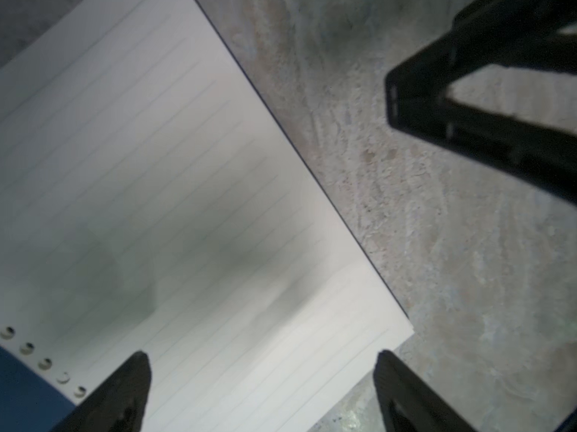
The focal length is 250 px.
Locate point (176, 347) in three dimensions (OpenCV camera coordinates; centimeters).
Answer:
(-5.7, 6.3, 12.2)

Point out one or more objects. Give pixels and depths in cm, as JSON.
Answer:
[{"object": "lined top page", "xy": [141, 191], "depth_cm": 10.9}]

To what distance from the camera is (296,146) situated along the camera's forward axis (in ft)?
0.42

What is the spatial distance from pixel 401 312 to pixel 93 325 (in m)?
0.17

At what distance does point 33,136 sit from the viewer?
0.09 metres

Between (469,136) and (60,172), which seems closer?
(469,136)

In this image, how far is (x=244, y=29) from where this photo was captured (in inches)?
4.43

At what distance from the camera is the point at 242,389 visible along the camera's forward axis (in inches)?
5.34

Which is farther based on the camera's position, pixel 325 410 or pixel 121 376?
pixel 325 410

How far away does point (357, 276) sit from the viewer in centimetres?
14.7

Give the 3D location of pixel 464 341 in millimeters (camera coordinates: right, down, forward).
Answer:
(114, 77, 177)

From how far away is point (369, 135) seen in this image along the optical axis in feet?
0.45

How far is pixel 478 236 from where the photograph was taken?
0.550 feet

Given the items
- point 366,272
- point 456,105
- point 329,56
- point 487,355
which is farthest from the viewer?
point 487,355

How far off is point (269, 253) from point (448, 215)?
4.29 inches

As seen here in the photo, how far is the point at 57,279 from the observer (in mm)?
103

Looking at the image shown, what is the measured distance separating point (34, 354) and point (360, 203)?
0.17 meters

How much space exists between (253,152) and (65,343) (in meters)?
0.12
